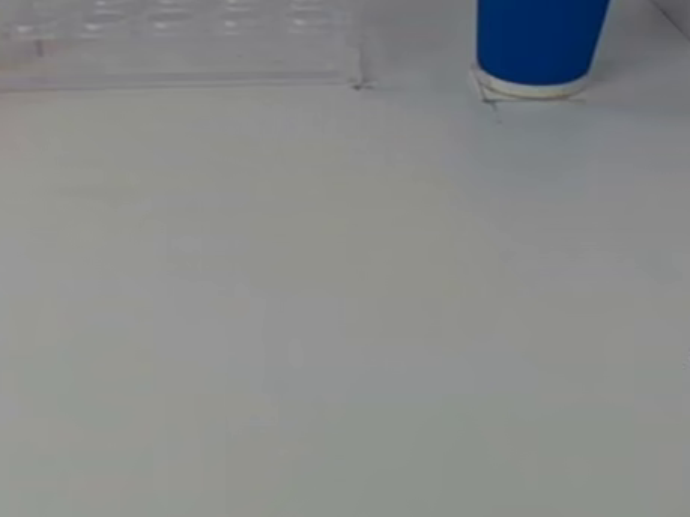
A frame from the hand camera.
Question: Work out whether pixel (163, 418) or pixel (602, 331) is the more distant one. Answer in a sentence.
Answer: Of pixel (163, 418) and pixel (602, 331), the one farther from the camera is pixel (602, 331).

Question: How much further away from here is pixel (468, 105) than pixel (600, 435)? Give it in centimetres. Tell me briefly.
Answer: Relative to pixel (600, 435), pixel (468, 105) is further back by 20.7 cm.

Question: Which object, pixel (370, 116) or pixel (466, 445), has more distance to the camera? Answer in a sentence.
Answer: Ranking pixel (370, 116) and pixel (466, 445) by depth, the farther comes out as pixel (370, 116).

Question: Please tell me the depth of pixel (220, 50) as seen from the camera. Give it in centimetres. Tell me briefly.
Answer: The picture puts pixel (220, 50) at a depth of 53.8 cm.

Question: Distance, pixel (602, 331) to pixel (163, 418)? Give it in centimetres. Answer in a sentence.
Answer: In the real scene, pixel (602, 331) and pixel (163, 418) are separated by 16.1 cm, point to point.

